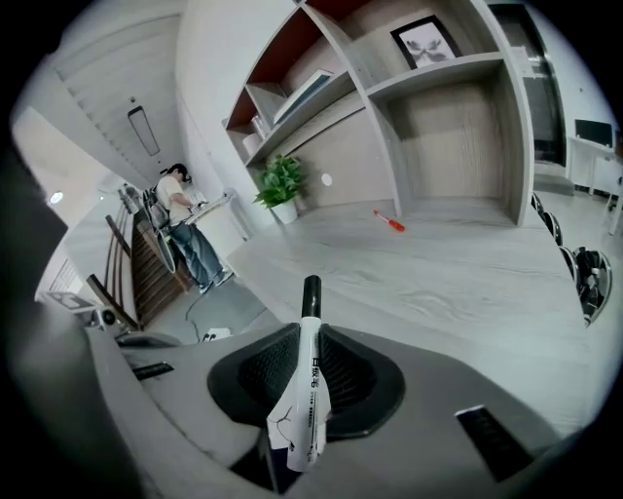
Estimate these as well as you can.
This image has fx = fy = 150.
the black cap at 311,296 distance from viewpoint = 12 centimetres
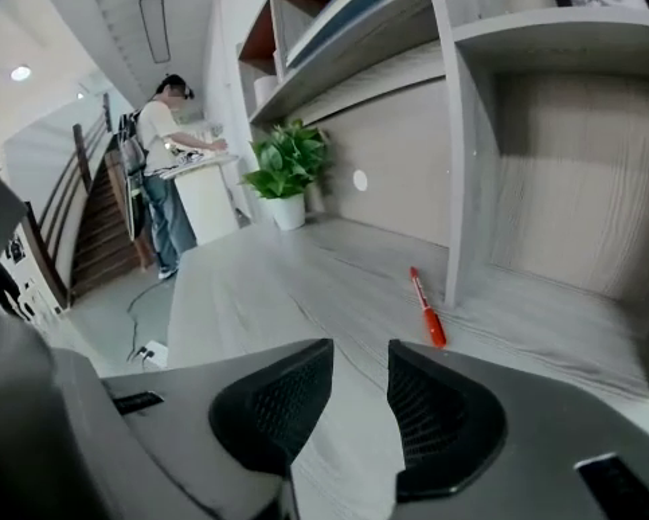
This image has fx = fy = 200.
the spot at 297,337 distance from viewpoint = 24 centimetres
